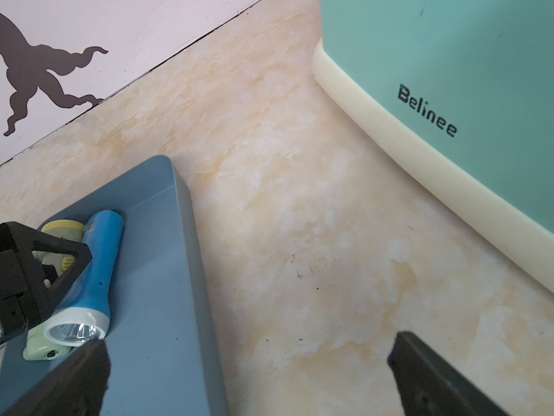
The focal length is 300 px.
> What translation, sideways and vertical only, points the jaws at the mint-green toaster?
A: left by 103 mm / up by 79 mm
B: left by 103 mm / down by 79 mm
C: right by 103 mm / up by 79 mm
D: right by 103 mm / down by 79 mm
C
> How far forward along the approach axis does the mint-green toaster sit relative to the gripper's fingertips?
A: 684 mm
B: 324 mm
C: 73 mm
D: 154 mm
C
